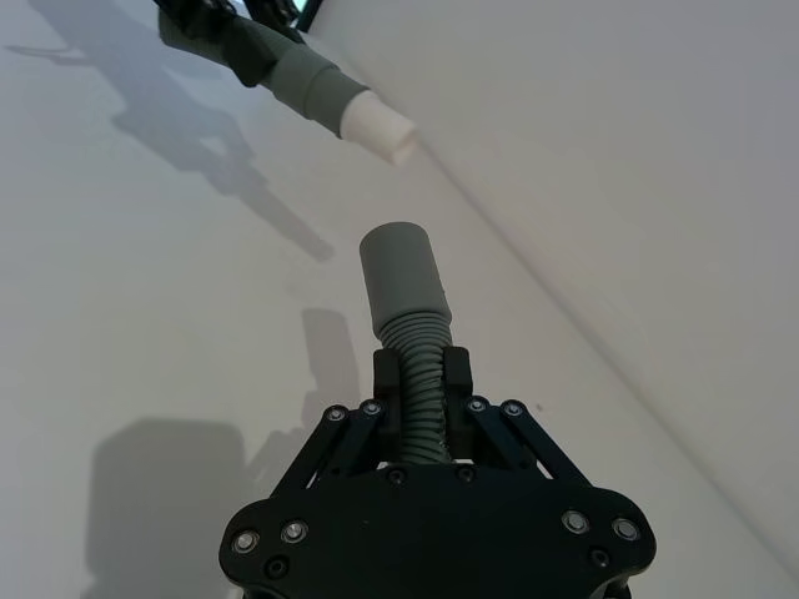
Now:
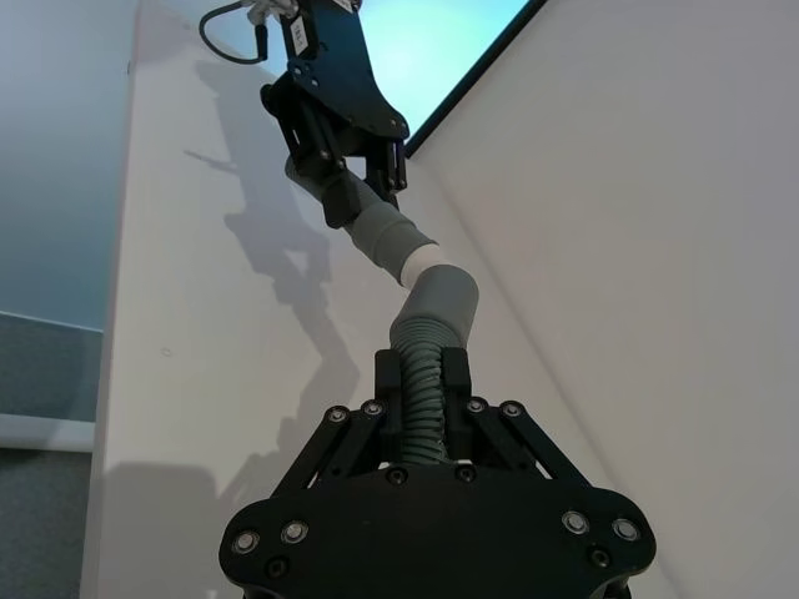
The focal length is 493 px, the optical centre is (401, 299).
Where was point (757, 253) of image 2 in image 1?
[687, 58]
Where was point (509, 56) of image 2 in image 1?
out of view
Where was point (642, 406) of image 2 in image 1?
[590, 247]
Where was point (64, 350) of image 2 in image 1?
out of view
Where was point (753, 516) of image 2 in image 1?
[706, 326]
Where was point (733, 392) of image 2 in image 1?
[677, 211]
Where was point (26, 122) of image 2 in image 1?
out of view
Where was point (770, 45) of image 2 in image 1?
out of view
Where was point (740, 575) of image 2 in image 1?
[699, 383]
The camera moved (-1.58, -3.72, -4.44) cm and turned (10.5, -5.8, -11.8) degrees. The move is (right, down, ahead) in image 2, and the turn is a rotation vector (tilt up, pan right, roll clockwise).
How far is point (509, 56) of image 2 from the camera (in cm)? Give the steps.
Match in image 1: out of view, so can't triangulate
Depth ≈ 94.4 cm
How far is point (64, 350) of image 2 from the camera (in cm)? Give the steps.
Match in image 1: out of view, so can't triangulate
Depth ≈ 106.1 cm
